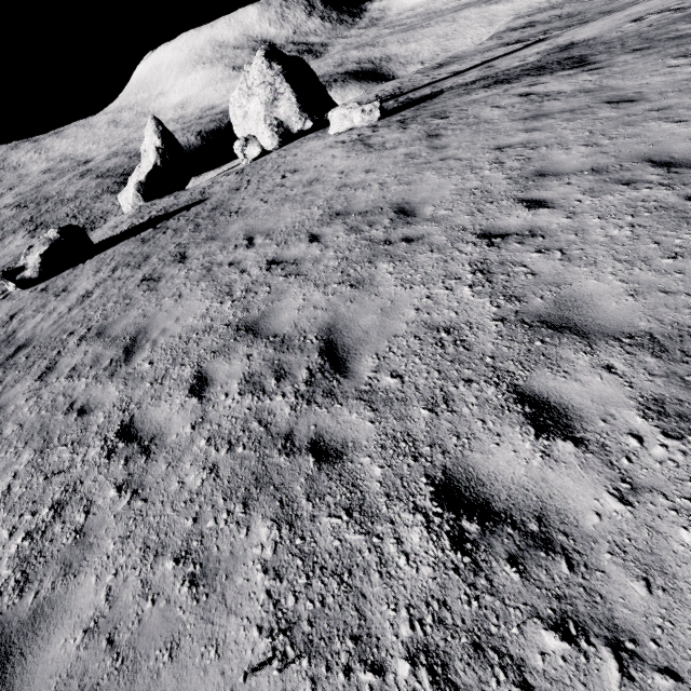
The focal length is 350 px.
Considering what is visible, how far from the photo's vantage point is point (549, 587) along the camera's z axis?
213cm

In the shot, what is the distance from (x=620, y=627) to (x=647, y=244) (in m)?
4.04

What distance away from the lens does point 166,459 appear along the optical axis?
12.8 ft

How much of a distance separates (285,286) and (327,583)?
464cm

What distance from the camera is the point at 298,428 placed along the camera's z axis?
3.67 metres

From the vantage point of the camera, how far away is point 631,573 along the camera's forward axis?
6.77 ft

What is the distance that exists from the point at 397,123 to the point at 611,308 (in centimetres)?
1440

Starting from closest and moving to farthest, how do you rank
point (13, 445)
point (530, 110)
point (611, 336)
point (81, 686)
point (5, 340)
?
point (81, 686)
point (611, 336)
point (13, 445)
point (5, 340)
point (530, 110)

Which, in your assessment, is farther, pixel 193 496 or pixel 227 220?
pixel 227 220

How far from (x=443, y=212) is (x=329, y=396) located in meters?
4.45

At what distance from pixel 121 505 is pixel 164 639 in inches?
59.8

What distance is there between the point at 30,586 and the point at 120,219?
1954 cm

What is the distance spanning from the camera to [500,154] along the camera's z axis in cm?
758

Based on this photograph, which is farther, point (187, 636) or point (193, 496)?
point (193, 496)

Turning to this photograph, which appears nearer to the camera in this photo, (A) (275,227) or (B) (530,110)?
(A) (275,227)

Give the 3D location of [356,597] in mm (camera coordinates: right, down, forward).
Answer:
(79, 1753, 2402)

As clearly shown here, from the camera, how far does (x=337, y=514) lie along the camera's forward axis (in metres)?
2.87

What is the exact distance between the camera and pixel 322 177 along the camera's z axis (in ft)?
37.4

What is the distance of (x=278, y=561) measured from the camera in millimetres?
2729

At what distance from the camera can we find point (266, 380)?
439cm

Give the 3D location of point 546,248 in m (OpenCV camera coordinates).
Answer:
(2.68, -1.29, 4.60)

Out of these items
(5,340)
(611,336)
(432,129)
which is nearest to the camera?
(611,336)

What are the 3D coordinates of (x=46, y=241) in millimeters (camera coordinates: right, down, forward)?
(-11172, -3899, 12930)
